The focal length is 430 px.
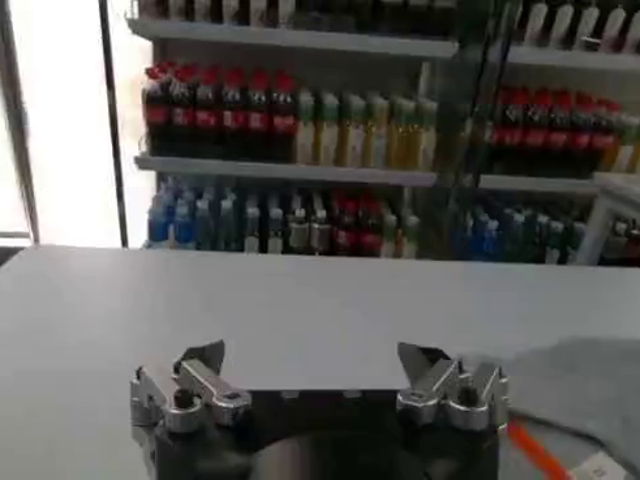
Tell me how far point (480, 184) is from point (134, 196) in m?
1.371

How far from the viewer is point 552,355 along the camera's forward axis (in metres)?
0.420

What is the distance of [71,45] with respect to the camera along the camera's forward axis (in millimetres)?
1626

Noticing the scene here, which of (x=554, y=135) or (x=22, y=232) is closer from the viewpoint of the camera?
(x=554, y=135)

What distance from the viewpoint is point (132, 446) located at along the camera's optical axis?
272 mm

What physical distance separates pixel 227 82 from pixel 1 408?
1.075 metres

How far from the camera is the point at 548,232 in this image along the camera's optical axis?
1438mm

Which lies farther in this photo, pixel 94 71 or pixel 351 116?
pixel 94 71

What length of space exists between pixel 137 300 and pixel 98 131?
1.617 metres

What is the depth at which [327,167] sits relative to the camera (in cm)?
126.4

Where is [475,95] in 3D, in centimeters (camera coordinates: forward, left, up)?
(112.8, -39.1, 36.6)

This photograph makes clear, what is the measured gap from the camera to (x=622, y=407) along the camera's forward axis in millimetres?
364

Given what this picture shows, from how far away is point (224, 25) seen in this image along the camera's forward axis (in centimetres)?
112.7

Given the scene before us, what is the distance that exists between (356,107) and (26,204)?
153.2 cm

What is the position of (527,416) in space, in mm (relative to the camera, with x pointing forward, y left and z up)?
(342, -159, -137)

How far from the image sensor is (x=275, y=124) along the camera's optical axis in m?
1.223

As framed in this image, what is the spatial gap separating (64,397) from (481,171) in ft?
4.119

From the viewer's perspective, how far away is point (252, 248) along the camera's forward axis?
133.5 cm

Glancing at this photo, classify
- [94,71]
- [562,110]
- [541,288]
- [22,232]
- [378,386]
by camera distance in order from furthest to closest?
[22,232] > [94,71] > [562,110] > [541,288] > [378,386]

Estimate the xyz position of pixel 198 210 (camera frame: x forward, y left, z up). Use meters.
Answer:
(1.266, 0.365, 0.088)

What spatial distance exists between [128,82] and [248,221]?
0.808 metres

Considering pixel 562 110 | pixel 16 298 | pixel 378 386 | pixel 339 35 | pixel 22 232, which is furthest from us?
pixel 22 232

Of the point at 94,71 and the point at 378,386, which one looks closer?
the point at 378,386
